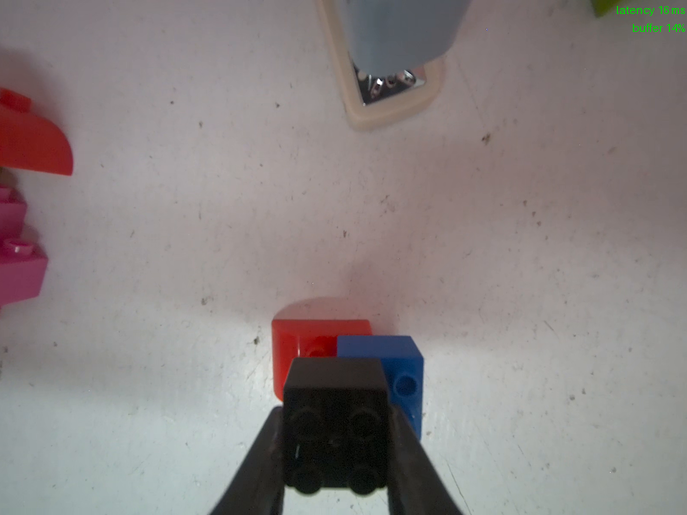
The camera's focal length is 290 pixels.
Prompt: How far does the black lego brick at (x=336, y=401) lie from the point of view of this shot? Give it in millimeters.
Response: 84

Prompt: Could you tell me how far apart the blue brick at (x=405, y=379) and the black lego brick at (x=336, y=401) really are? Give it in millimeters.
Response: 36

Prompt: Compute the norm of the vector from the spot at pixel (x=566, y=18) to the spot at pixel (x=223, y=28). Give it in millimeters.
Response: 150

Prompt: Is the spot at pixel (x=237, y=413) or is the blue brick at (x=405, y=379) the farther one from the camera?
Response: spot at pixel (x=237, y=413)

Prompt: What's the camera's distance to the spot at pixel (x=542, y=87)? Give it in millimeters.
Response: 130

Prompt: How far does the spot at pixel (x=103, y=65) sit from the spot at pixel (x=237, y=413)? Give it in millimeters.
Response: 166

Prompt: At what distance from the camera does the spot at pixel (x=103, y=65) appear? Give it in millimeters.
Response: 127

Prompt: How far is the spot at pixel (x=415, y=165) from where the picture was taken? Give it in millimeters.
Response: 134

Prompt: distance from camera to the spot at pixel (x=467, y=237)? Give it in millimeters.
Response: 138

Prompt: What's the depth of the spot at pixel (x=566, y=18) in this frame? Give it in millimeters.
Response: 127

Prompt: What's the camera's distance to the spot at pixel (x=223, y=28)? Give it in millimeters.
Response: 126

